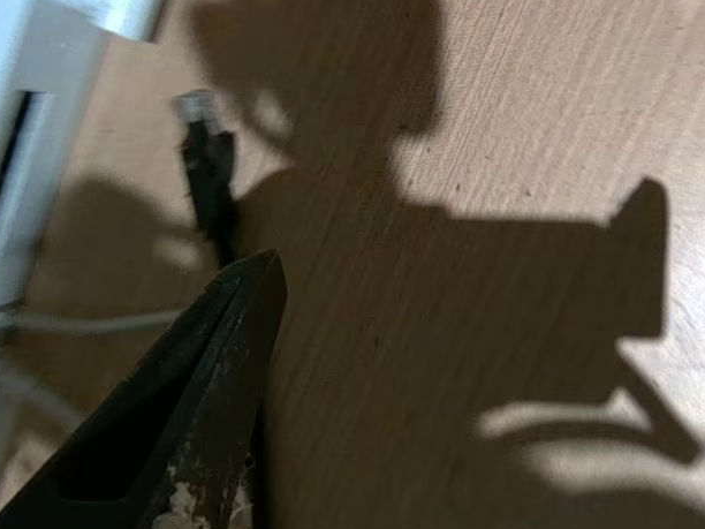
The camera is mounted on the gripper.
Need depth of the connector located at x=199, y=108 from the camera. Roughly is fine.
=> 25 cm
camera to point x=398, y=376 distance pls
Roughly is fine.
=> 24 cm
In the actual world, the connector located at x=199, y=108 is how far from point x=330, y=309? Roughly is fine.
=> 7 cm
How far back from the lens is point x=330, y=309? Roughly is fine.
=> 24 cm
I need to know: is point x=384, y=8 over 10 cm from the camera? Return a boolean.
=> true
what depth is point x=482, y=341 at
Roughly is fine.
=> 23 cm
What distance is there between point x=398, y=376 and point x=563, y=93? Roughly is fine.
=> 10 cm
